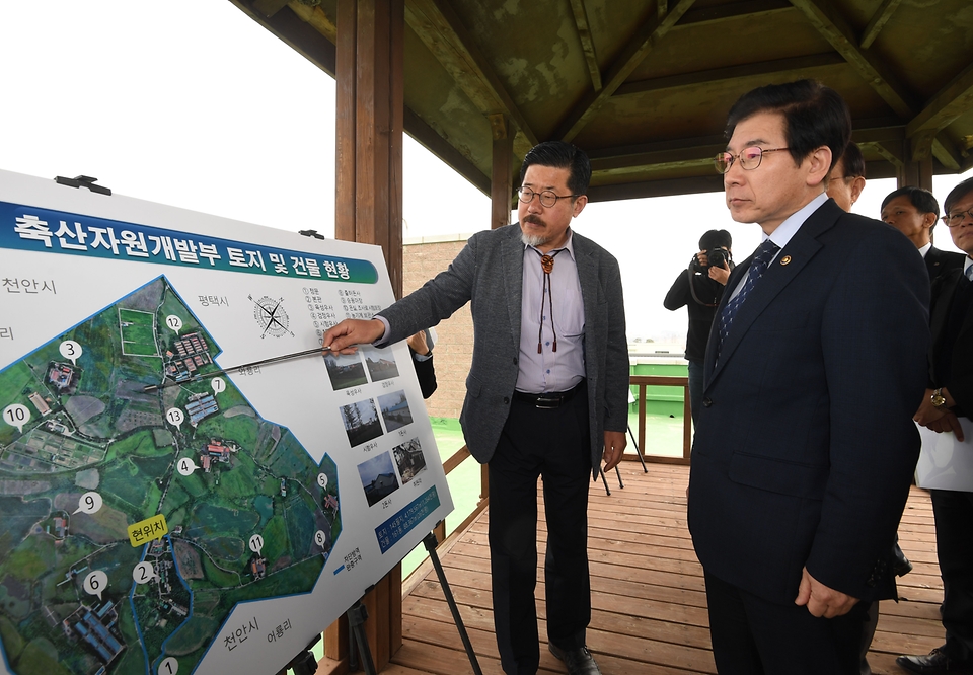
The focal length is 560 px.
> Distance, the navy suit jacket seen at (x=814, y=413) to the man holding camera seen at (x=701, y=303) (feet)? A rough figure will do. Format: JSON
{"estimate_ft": 7}
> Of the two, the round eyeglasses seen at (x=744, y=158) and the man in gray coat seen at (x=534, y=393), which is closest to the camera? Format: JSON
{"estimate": "round eyeglasses"}
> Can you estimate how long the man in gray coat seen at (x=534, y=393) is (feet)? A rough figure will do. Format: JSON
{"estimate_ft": 5}
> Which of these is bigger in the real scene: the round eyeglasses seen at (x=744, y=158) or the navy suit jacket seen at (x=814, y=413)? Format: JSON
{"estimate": "navy suit jacket"}
